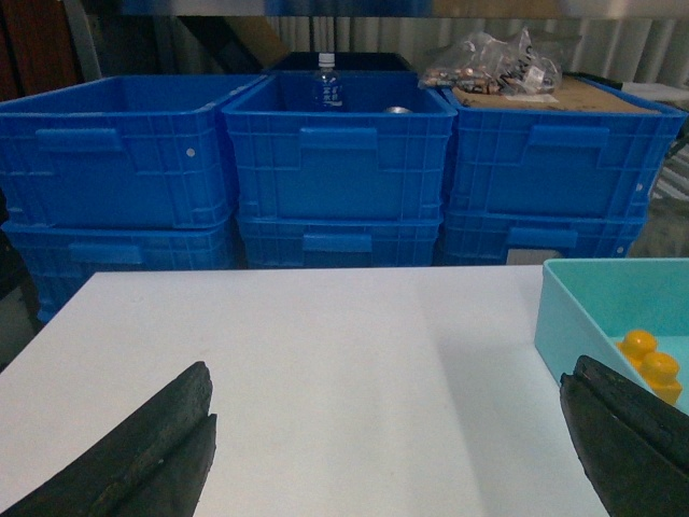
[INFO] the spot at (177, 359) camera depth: 47 centimetres.
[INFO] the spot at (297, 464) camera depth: 36 centimetres.
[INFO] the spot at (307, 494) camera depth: 33 centimetres.
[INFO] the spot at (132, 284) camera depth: 59 centimetres.
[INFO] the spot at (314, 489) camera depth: 34 centimetres.
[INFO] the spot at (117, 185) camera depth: 58 centimetres.
